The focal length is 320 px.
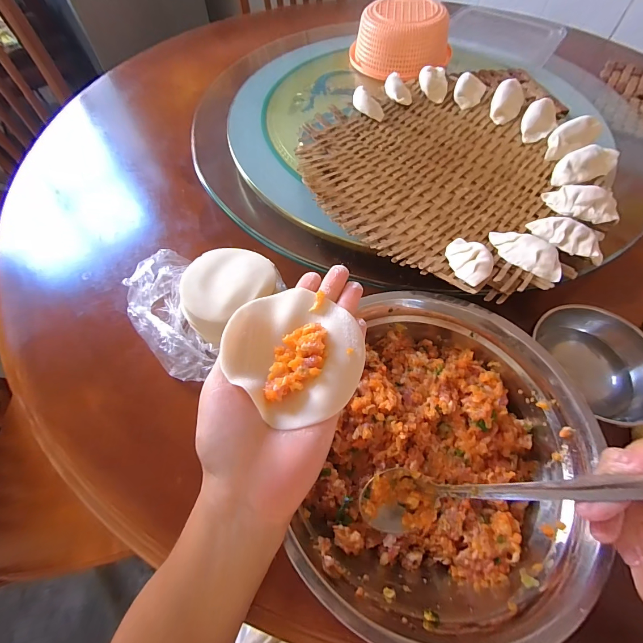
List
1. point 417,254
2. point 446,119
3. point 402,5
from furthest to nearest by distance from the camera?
point 402,5 > point 446,119 > point 417,254

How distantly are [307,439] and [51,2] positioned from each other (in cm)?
203.4

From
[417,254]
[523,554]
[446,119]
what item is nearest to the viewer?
[523,554]

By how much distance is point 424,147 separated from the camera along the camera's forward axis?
0.44m

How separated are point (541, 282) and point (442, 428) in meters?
0.17

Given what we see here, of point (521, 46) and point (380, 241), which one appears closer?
point (380, 241)

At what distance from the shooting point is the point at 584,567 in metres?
0.20

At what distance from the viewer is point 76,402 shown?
31.4 centimetres

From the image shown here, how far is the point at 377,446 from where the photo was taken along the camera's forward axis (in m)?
0.26

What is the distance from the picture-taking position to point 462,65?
571 mm

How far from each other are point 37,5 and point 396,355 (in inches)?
81.60

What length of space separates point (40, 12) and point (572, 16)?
78.68 inches

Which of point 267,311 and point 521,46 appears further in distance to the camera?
point 521,46

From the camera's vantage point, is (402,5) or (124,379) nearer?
(124,379)

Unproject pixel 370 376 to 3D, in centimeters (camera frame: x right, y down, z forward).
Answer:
(4.3, 4.8, 28.0)

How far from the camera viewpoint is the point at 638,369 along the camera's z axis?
0.955ft

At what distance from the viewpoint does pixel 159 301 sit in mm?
367

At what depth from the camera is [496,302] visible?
286mm

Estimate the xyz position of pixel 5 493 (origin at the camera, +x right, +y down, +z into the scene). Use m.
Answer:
(-0.563, 0.306, 0.573)

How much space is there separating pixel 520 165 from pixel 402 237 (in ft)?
0.76

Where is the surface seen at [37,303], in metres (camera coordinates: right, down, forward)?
(-0.330, -0.021, 0.374)

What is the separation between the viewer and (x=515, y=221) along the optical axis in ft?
1.18

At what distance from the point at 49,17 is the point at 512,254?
6.858 feet
